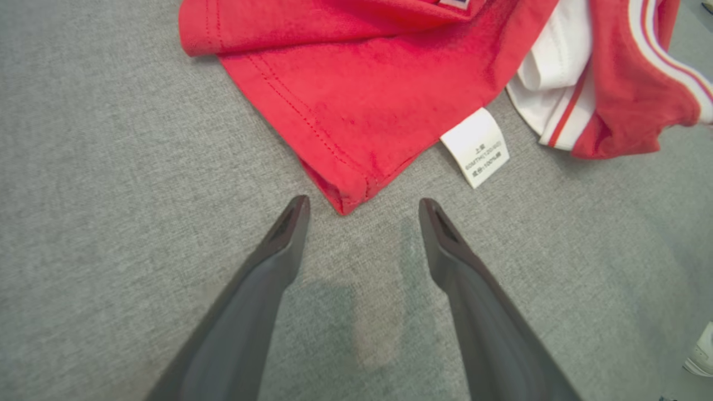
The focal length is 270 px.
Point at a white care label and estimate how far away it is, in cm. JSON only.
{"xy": [474, 141], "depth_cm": 12.6}
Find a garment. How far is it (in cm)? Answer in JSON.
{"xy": [397, 64], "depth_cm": 13.6}
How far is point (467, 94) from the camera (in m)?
0.130
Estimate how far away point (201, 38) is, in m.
0.116
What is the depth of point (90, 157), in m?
0.104
